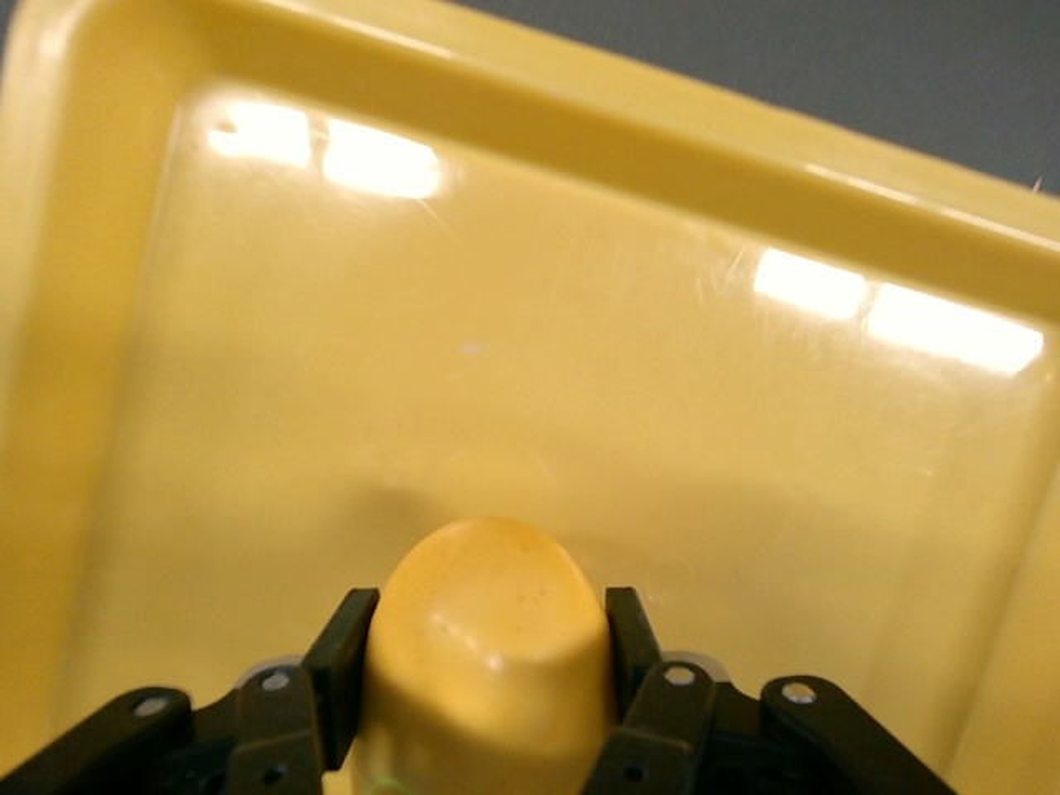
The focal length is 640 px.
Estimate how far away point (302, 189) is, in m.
0.180
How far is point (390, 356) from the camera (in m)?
0.187
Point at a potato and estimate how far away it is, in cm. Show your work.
Location: (484, 638)
Edges: (366, 656), (610, 656)
Span in the image = 610 - 366 = 244 px
Actual span: about 5.1 cm
Distance from the camera = focal length * actual span / span in the image = 640 * 5.1 / 244 = 13.4 cm
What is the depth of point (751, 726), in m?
0.106
